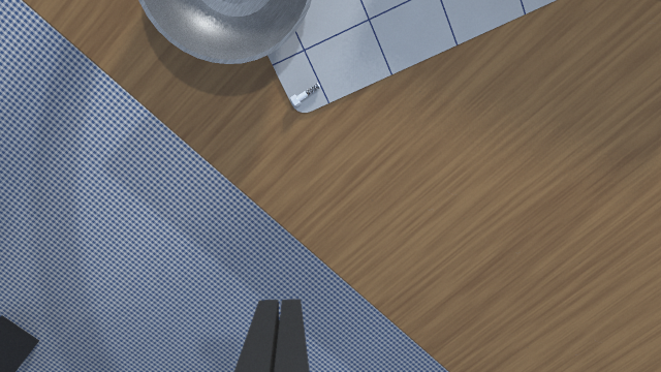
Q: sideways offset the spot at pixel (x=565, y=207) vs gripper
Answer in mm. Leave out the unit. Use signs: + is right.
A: 225
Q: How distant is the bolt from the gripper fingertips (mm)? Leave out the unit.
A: 295
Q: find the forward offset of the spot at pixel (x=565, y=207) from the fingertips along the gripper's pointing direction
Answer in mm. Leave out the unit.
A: 299
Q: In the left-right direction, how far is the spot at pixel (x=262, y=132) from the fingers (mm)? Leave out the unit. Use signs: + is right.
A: -33
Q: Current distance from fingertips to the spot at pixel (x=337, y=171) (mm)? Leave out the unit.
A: 314
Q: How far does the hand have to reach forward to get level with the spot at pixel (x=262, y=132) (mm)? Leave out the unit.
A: 305
